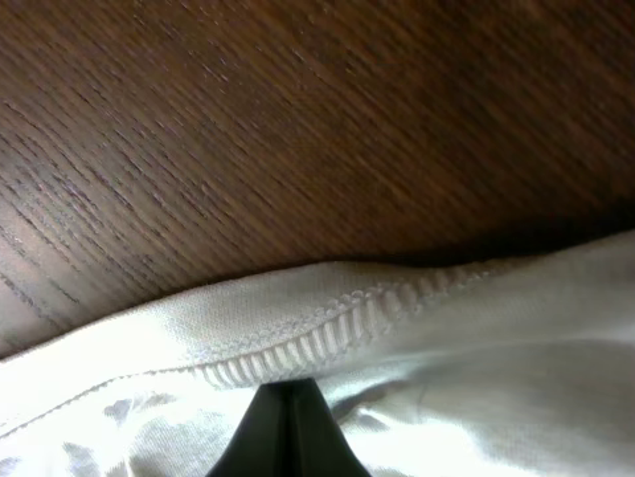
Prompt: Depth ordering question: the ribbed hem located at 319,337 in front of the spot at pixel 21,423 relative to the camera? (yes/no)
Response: yes

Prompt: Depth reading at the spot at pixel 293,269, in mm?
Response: ~90 mm

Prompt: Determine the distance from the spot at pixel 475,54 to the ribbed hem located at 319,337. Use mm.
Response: ~60 mm

